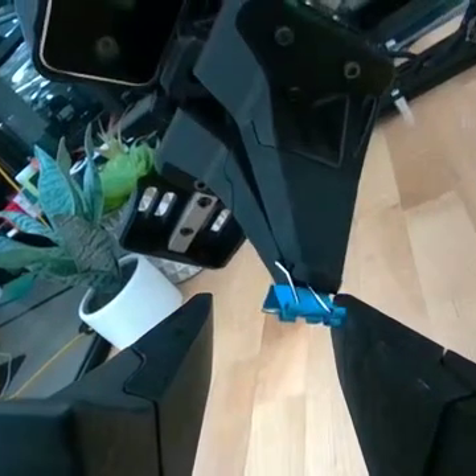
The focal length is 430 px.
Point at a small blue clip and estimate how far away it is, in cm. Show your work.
Location: (307, 307)
Edge pixels: (272, 287), (335, 325)
Span in pixels = sqrt((335 - 272)^2 + (325 - 287)^2) = 74 px
Real span: about 1.7 cm
Distance from the camera = focal length * real span / span in pixels = 430 * 1.7 / 74 = 9.9 cm
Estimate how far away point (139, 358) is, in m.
0.069
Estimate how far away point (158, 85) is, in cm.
16.4
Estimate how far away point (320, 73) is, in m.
0.131
